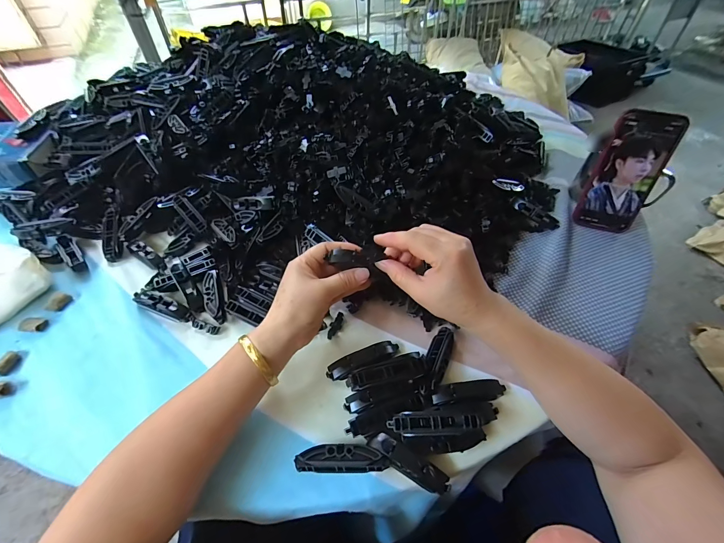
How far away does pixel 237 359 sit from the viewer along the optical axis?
11.12 inches

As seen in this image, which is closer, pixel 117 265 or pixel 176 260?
pixel 176 260

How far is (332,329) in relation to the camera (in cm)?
37.3

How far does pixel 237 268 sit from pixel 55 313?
22.2 cm

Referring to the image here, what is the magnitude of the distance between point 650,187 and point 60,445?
2.489 feet

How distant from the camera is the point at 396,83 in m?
0.47

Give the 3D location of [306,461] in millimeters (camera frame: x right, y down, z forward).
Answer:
(-48, 164, 283)

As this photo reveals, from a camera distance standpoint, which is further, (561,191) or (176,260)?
(561,191)

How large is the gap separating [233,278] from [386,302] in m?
0.19

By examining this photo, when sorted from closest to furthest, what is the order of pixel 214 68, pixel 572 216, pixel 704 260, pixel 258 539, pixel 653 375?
1. pixel 258 539
2. pixel 572 216
3. pixel 214 68
4. pixel 653 375
5. pixel 704 260

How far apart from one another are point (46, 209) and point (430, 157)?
0.56 m

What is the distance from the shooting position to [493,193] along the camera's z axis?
0.47m

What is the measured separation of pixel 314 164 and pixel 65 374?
0.37 meters

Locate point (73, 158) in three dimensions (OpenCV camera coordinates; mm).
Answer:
(-451, -177, 513)

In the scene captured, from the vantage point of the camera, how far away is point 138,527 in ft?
0.74

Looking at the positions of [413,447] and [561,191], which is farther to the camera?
[561,191]

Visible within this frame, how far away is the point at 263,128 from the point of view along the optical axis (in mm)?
495

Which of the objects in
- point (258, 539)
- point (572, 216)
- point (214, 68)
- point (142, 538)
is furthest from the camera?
point (214, 68)

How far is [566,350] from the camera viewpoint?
0.986 feet

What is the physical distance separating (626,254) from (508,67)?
2138 mm

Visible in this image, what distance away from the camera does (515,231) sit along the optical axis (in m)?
0.47

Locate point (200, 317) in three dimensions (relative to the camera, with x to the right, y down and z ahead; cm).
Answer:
(-19.3, 5.5, 39.1)

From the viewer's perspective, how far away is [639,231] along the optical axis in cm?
48.7
